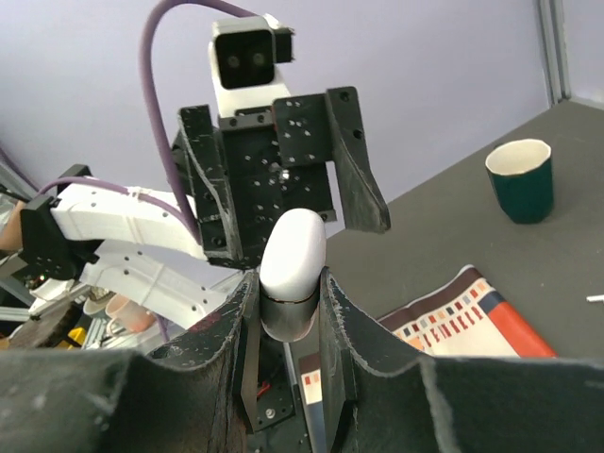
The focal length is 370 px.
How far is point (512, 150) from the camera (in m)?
0.556
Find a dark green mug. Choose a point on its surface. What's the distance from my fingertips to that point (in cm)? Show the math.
Where the fingertips would meet: pixel (292, 279), depth ≈ 14.9 cm
Dark green mug: pixel (519, 180), depth ≈ 51.6 cm
Ahead = object depth - fingertip depth = 51.6 - 14.9 = 36.7 cm
Right of the fingertips ≈ 31.0 cm
Down from the fingertips ≈ -8.9 cm
Distance = sqrt(ahead^2 + right^2 + down^2) = sqrt(36.7^2 + 31.0^2 + (-8.9)^2) = 48.9 cm
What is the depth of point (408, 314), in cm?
56.6
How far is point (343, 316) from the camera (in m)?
0.098
